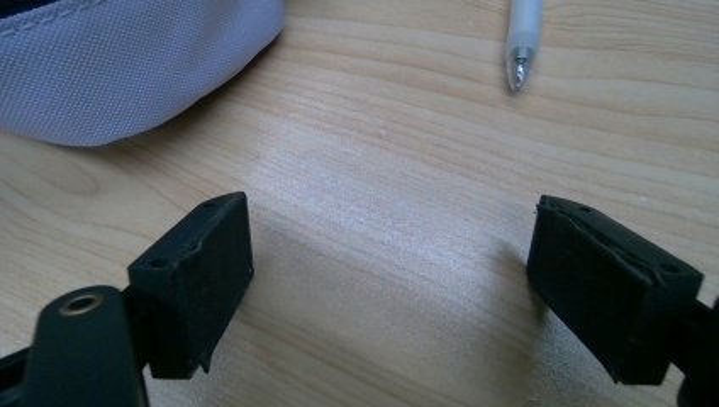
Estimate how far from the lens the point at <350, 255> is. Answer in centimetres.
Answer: The depth is 10.5 centimetres.
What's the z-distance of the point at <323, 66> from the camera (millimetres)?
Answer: About 139 millimetres.
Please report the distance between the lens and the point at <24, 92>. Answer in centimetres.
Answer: Approximately 8.3 centimetres.
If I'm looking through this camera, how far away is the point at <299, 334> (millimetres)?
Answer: Looks like 95 millimetres.
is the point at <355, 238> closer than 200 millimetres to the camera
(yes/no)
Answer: yes
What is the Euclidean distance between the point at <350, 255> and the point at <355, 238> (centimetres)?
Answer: Roughly 0.5 centimetres.
